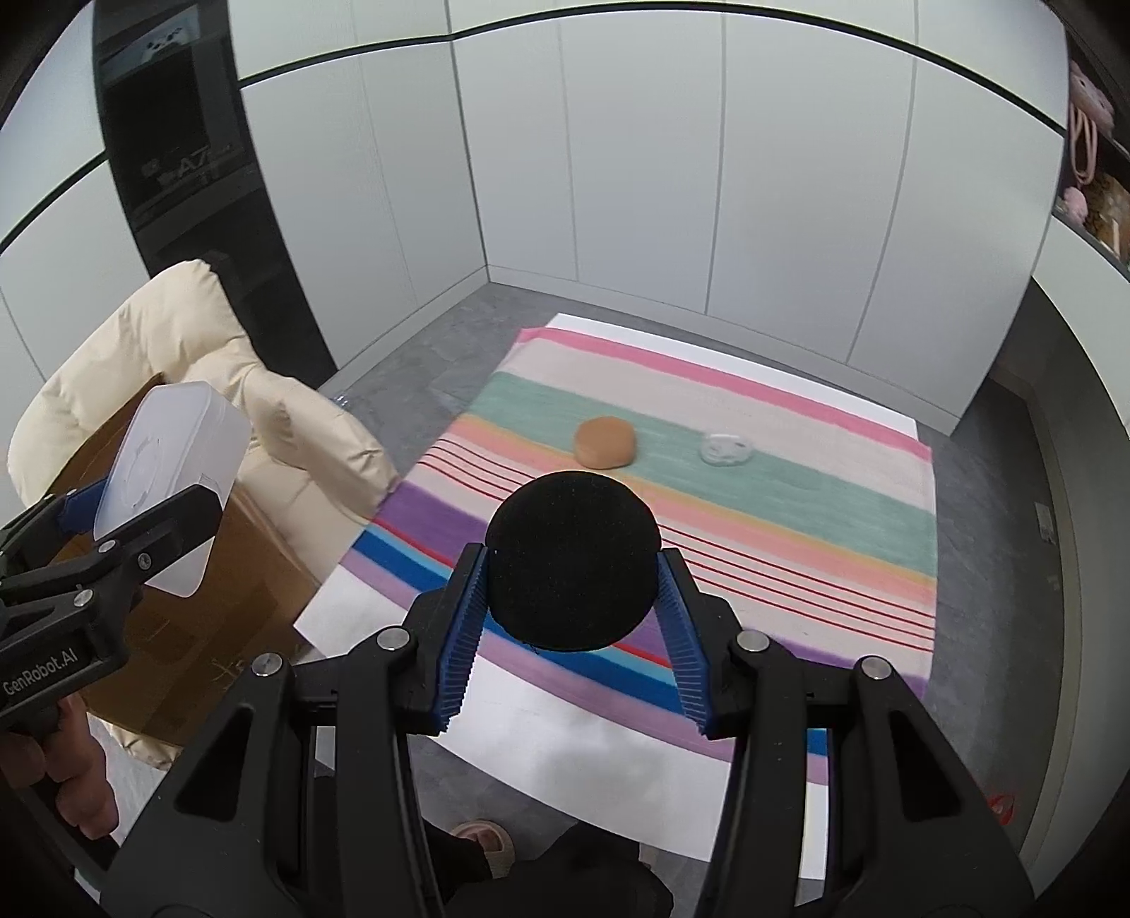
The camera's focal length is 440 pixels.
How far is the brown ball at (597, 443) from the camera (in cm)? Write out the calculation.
Real size ≈ 6.4 cm
Opposite edges: (573, 443), (635, 443)
Apparent size = 635 - 573 = 62 px
Depth = focal length · real size / apparent size = 440 · 6.4 / 62 = 45.4 cm
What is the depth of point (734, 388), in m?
0.50
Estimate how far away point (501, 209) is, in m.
1.41
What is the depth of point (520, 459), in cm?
45.2
